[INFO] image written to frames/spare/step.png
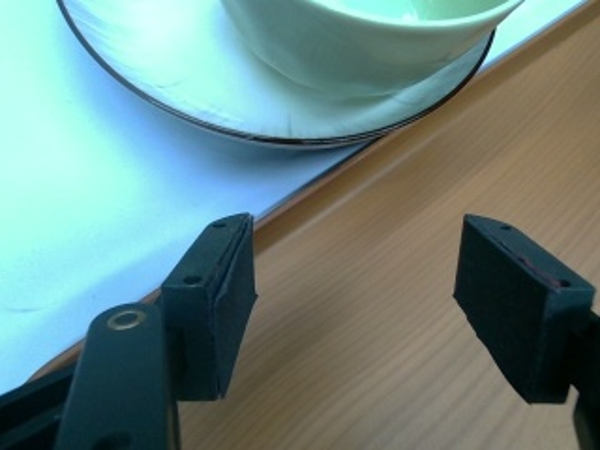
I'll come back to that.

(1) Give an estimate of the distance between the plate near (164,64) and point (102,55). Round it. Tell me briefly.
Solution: Roughly 0.03 metres.
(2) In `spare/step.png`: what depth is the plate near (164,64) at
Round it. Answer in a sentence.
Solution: I'd estimate 0.17 metres.
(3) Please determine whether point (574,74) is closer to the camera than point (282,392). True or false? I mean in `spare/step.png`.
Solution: false
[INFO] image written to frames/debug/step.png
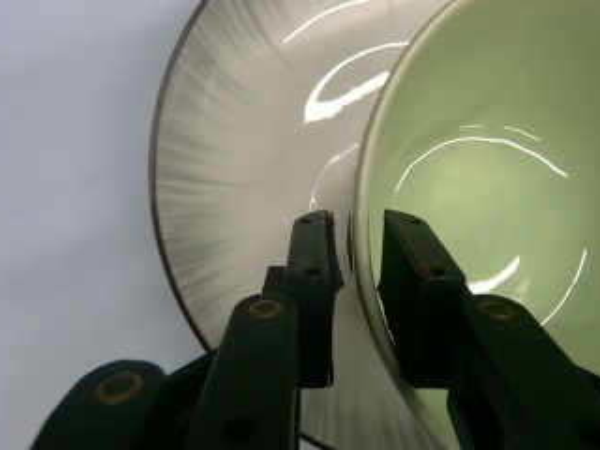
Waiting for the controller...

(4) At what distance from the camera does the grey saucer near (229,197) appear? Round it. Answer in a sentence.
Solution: Its depth is about 0.14 metres.
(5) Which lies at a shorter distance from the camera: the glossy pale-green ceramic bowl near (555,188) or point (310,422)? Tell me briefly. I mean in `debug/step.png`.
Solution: Should be point (310,422).
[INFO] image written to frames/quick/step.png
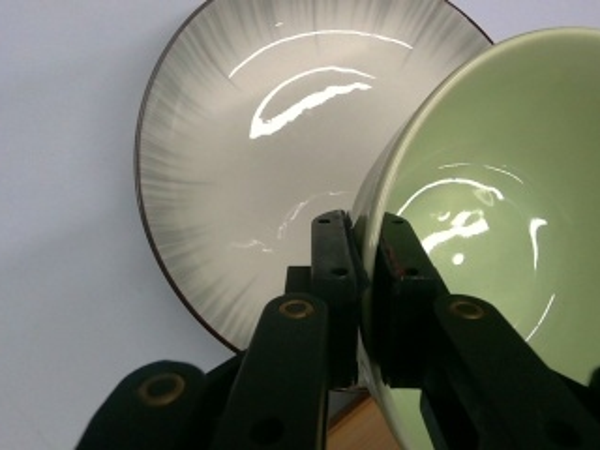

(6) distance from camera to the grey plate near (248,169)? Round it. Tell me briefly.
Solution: Maybe 0.18 metres.
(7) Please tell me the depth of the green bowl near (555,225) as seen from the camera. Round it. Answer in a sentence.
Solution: That's 0.17 metres.
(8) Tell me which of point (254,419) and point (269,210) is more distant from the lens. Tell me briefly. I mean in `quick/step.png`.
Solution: Looks like point (269,210).
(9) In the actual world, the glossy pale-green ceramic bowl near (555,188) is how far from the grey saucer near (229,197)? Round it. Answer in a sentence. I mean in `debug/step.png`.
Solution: That's roughly 0.12 metres.
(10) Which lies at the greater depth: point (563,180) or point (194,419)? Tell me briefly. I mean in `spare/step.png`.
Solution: Probably point (563,180).
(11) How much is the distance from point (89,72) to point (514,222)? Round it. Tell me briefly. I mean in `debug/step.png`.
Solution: 0.16 metres or so.
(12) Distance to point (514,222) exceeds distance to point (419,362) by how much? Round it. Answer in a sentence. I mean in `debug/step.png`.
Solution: It's 0.07 metres deeper.
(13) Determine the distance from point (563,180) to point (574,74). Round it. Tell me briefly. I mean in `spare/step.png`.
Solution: Looks like 0.07 metres.
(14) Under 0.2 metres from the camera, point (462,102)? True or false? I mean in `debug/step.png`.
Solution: true
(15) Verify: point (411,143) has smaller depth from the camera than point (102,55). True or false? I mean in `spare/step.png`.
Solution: false
